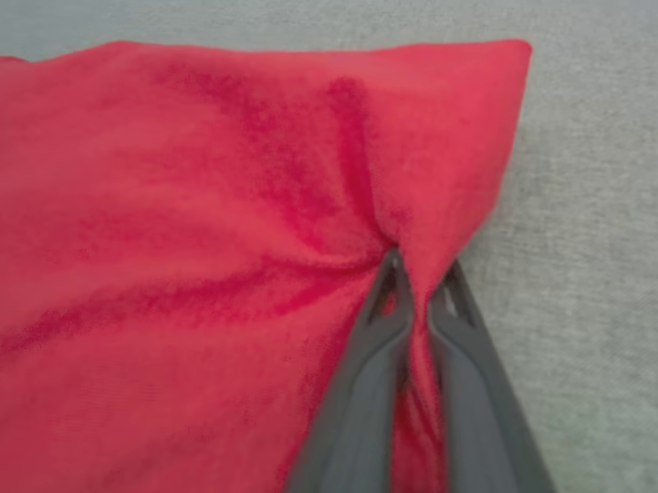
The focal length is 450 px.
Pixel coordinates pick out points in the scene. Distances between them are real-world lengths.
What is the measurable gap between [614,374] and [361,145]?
79mm

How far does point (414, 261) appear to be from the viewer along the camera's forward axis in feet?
0.300

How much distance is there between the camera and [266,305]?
10.9 centimetres

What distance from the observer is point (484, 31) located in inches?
7.34

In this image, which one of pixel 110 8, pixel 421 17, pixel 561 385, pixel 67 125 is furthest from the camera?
pixel 110 8

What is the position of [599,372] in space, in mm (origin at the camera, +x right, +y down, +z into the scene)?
(60, 29, 90)

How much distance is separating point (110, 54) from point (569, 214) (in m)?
0.150

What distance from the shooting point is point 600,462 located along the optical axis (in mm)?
81

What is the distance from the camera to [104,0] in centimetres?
29.3

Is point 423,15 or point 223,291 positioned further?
point 423,15

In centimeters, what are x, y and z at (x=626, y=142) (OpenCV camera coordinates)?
(9.6, -3.4, 12.7)

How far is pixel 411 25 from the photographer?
0.662 feet

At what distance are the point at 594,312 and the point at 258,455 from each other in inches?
3.19

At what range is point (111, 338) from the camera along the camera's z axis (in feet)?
0.360

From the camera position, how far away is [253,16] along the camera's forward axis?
23.7cm

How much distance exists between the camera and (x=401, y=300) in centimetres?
8.8

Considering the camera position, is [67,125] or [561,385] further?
[67,125]

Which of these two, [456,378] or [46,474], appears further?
[46,474]

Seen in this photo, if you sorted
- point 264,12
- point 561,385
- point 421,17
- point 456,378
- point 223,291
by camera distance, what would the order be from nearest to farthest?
point 456,378 → point 561,385 → point 223,291 → point 421,17 → point 264,12

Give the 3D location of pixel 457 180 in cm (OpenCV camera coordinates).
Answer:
(2.8, -1.5, 9.5)

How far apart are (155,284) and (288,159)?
0.044m

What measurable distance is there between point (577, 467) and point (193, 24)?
0.841 ft
